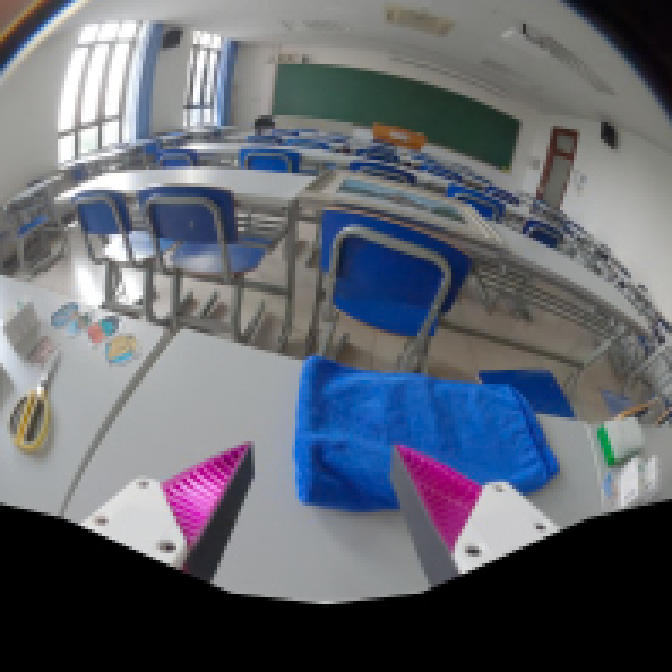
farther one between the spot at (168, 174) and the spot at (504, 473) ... The spot at (168, 174)
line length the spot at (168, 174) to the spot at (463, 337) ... 186.4 centimetres
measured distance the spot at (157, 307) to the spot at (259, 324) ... 60.4 centimetres
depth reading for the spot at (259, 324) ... 154.0 centimetres
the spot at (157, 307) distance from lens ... 144.1 centimetres
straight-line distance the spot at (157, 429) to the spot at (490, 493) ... 26.7 centimetres
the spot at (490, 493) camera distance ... 9.1 centimetres
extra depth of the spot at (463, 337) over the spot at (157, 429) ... 155.8 centimetres
